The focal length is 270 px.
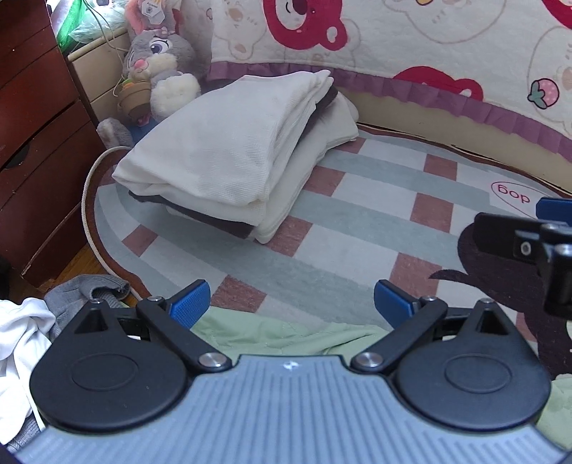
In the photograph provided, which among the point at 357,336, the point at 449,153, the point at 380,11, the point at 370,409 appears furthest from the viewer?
the point at 449,153

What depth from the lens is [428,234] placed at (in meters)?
0.37

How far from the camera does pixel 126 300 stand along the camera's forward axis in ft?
1.18

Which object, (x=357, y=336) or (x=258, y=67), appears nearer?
(x=357, y=336)

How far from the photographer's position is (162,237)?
1.442 feet

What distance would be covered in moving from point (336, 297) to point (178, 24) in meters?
0.81

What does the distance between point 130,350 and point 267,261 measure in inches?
12.71

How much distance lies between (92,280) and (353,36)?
64.4cm

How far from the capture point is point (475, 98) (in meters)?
0.39

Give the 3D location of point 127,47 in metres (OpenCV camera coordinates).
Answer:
(-0.465, -0.501, 0.541)

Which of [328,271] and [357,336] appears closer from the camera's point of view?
[357,336]

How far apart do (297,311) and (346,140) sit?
1.151 feet

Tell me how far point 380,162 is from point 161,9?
684 mm

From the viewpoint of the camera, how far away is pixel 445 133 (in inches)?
19.16

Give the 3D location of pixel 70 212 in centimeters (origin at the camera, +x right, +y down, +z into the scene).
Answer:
(-46.1, -1.6, 42.3)

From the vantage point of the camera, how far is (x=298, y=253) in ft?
1.25

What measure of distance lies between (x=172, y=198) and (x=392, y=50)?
0.48 m

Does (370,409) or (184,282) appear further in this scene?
(184,282)

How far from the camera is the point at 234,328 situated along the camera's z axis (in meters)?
0.30

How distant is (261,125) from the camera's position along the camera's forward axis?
31.9cm

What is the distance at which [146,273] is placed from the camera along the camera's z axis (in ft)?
1.28

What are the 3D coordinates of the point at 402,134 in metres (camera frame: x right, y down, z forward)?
(0.257, -0.196, 0.544)

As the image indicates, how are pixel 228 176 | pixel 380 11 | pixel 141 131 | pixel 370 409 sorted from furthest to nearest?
pixel 141 131, pixel 380 11, pixel 228 176, pixel 370 409
